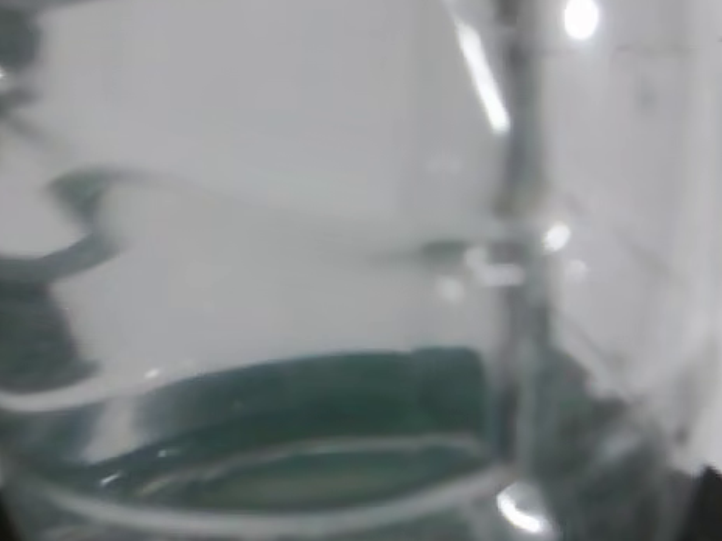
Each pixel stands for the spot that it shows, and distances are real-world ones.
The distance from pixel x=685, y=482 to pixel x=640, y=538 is 1.7 cm.
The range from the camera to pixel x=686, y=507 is 7.8 cm.
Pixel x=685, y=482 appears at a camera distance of 8.6 cm.
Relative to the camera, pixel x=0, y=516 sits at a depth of 7.9 cm.
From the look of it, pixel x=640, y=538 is 7.2 cm from the camera.
